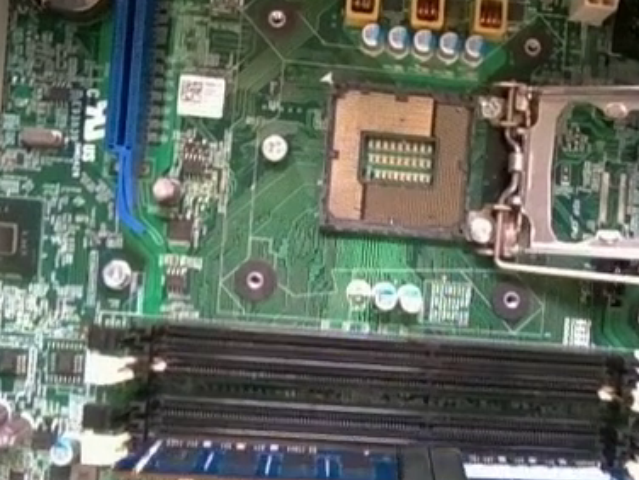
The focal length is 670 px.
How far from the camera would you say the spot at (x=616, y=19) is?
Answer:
about 0.194 metres
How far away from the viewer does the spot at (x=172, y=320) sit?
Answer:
about 0.192 metres
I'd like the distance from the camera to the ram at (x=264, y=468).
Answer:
about 0.169 metres
